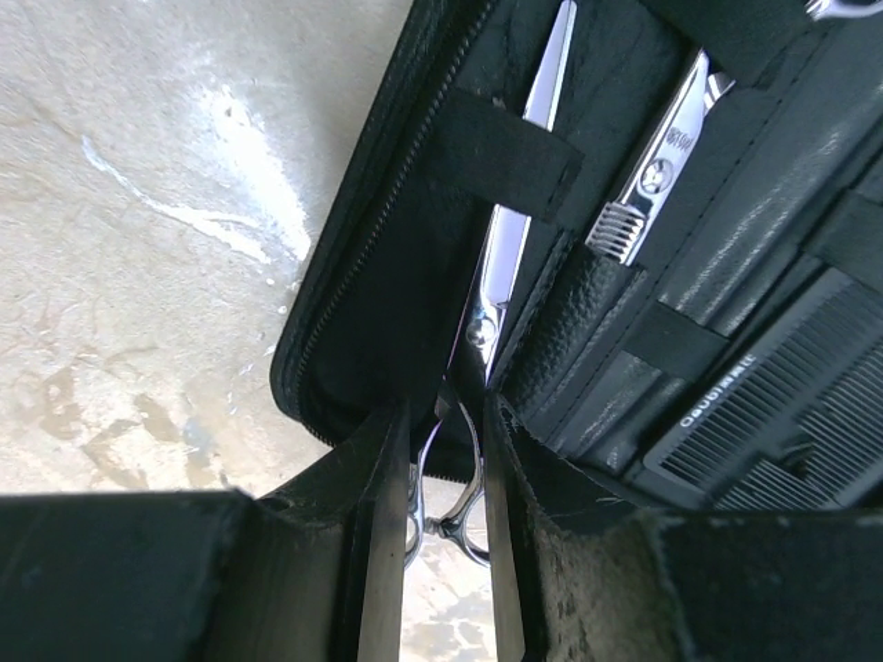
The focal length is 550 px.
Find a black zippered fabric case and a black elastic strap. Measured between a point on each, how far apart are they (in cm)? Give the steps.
Black zippered fabric case: pixel (617, 350), depth ≈ 15.6 cm
Black elastic strap: pixel (486, 152), depth ≈ 12.4 cm
Offset across the image ≈ 6.1 cm
Depth offset = 15.6 - 12.4 = 3.2 cm
Straight-line distance = √(offset across the image² + depth offset²) = √(6.1² + 3.2²) = 6.9 cm
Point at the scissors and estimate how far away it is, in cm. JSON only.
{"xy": [473, 352], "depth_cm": 14.0}
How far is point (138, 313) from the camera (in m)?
0.145
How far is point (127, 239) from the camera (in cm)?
13.4
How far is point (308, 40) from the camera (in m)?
0.118
